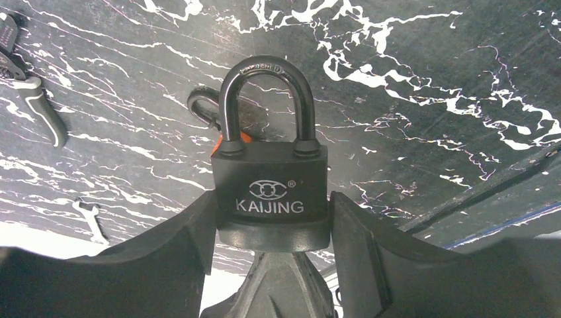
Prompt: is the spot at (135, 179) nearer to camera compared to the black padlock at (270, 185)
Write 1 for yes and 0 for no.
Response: 0

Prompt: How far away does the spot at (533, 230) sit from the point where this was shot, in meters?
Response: ~0.360 m

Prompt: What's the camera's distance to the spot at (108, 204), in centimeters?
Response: ~44.1 cm

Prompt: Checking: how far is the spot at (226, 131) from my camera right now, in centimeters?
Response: ~12.8 cm

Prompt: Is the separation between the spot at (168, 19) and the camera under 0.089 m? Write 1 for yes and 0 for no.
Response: 0

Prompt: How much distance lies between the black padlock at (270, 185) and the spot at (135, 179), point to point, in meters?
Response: ~0.306 m

